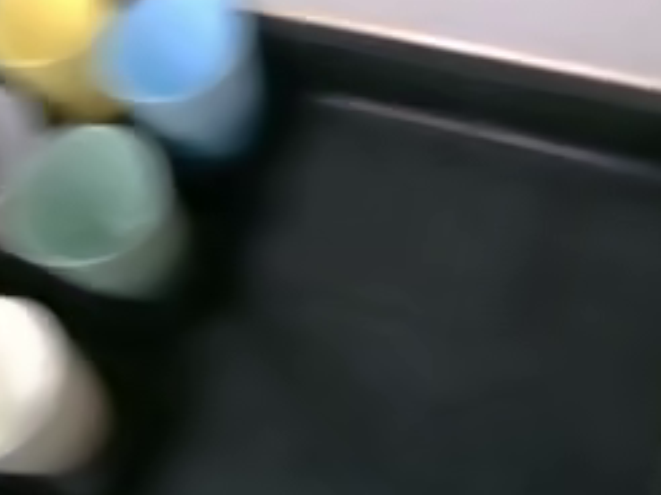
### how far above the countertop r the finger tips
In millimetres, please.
331

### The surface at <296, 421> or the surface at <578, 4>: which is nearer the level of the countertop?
surface at <296, 421>

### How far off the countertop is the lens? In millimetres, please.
430

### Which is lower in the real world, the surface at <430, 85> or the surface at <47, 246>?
surface at <430, 85>

